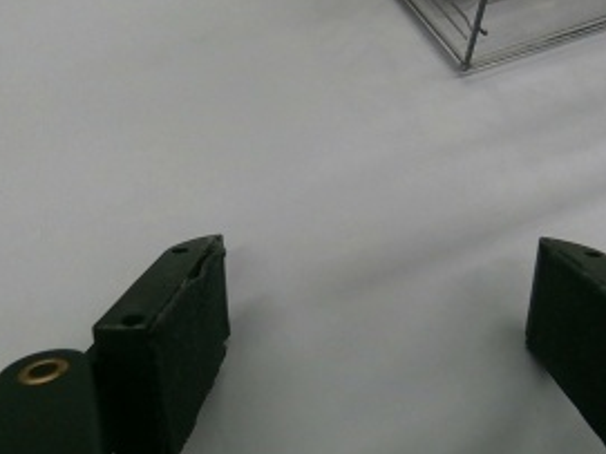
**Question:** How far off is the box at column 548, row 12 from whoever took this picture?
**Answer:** Roughly 0.161 metres.

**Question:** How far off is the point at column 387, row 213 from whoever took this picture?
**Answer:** Roughly 0.122 metres.

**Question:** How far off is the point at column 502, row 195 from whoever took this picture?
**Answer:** Roughly 0.123 metres.

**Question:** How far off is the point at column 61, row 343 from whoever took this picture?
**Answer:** Roughly 0.108 metres.

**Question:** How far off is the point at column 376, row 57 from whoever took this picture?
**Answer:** Roughly 0.153 metres.

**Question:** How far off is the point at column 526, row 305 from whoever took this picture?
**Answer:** Roughly 0.107 metres.

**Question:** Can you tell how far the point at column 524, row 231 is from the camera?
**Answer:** Roughly 0.117 metres.

